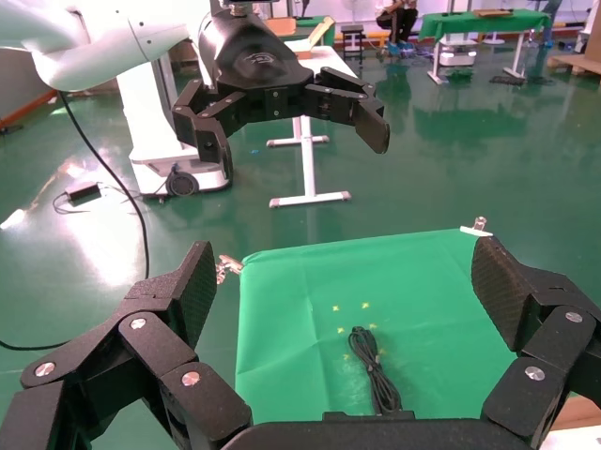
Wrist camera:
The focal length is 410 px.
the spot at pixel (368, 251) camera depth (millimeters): 683
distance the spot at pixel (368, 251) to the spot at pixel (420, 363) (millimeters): 228
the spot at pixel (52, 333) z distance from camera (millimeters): 1107
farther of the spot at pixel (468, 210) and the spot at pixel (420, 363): spot at pixel (468, 210)
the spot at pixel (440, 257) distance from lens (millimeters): 658
